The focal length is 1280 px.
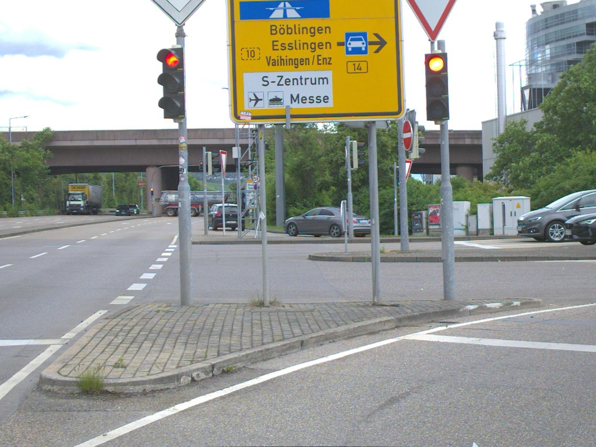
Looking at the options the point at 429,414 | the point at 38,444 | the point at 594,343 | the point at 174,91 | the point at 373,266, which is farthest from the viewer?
the point at 373,266

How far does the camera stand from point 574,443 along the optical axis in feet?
26.3

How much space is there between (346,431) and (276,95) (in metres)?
8.40

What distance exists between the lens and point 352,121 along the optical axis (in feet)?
53.5

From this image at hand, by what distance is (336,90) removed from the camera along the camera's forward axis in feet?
53.6

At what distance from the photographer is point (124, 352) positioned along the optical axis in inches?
449

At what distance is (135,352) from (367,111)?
240 inches

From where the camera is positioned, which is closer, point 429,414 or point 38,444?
point 38,444

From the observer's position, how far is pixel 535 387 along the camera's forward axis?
10153mm

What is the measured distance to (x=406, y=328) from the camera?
550 inches

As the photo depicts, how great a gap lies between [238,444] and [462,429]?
1.52 metres

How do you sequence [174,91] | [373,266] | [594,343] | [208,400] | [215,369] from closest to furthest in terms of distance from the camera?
[208,400] → [215,369] → [594,343] → [174,91] → [373,266]

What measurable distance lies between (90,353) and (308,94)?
603cm

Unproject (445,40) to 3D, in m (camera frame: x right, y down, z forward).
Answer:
(1.98, -2.44, 17.17)

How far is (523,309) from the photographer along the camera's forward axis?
16656 millimetres

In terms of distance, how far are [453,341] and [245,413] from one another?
4.48 m

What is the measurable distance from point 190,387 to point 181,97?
6922 mm

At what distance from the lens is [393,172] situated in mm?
63308

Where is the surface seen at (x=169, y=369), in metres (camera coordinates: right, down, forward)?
(-1.04, 1.17, 10.33)

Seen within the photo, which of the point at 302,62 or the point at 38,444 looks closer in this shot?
the point at 38,444

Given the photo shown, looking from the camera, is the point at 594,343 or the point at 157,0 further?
the point at 157,0

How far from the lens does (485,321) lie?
50.2 ft

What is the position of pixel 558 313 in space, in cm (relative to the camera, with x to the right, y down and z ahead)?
(335, 115, 1642)
